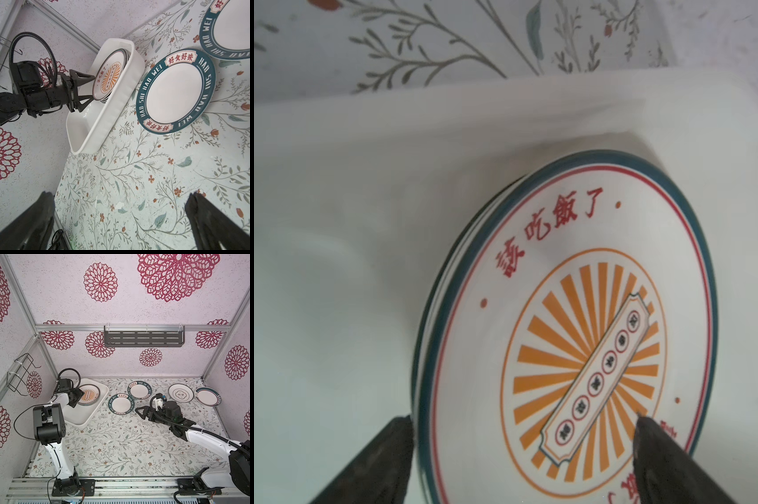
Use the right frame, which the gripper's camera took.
- Is the pointing axis of your fingers within 1 centimetre of the orange sunburst plate @ (581,350)?
[a] No
[b] Yes
- a
- Depth to the orange sunburst plate @ (581,350), please.
[a] 14.0 centimetres
[b] 8.6 centimetres
- a
